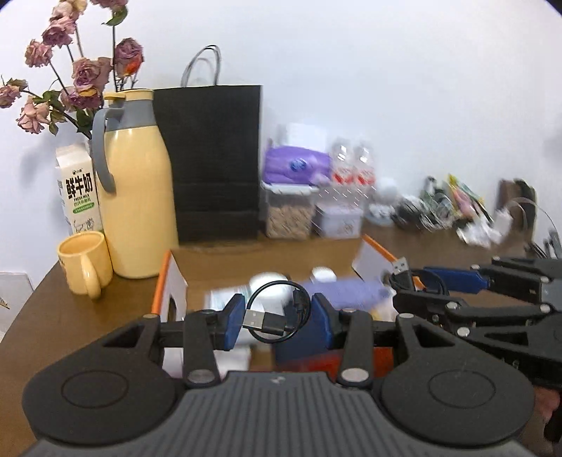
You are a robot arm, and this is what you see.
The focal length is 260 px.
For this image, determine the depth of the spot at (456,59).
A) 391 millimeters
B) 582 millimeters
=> B
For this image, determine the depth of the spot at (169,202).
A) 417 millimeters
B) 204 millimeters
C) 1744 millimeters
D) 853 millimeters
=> A
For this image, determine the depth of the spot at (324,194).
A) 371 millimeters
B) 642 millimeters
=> B
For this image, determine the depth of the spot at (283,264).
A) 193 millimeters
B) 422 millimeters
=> B
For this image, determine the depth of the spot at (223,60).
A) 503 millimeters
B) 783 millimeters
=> A
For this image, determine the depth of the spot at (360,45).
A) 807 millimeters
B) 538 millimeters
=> B
